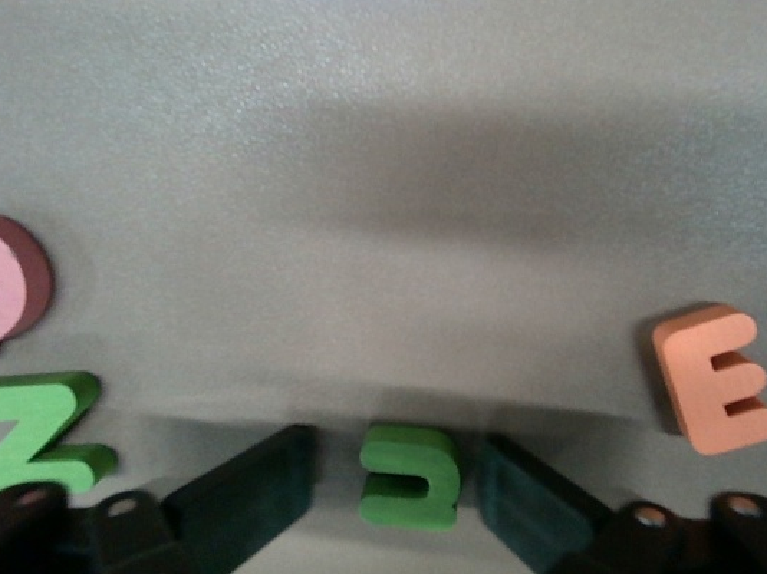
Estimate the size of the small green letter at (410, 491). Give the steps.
Actual span ≈ 2.5 cm
Opposite edges: (410, 425), (410, 528)
Span in the image = 528 − 425 = 103 px
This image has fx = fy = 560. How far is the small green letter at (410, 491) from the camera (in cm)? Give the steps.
Distance from the camera = focal length × actual span / span in the image = 560 × 2.5 / 103 = 13.6 cm
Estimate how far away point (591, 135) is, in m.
0.122
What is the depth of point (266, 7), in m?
0.121
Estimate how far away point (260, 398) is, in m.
0.139
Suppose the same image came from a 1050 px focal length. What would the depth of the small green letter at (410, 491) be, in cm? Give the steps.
Distance from the camera = focal length × actual span / span in the image = 1050 × 2.5 / 103 = 25.5 cm
